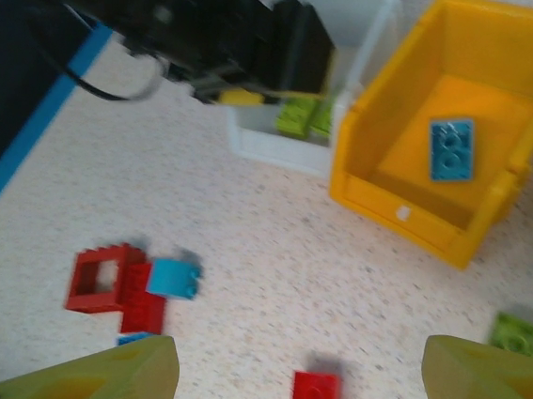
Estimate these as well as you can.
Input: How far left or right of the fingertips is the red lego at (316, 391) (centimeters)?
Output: right: 1.4
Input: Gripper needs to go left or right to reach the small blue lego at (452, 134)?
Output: right
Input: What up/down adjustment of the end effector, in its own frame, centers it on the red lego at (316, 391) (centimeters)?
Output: down: 15.0
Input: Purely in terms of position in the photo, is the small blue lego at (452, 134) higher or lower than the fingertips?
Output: higher
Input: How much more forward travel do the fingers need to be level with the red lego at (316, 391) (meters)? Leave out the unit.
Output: 0.107
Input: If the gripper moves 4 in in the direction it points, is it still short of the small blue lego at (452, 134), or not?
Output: yes
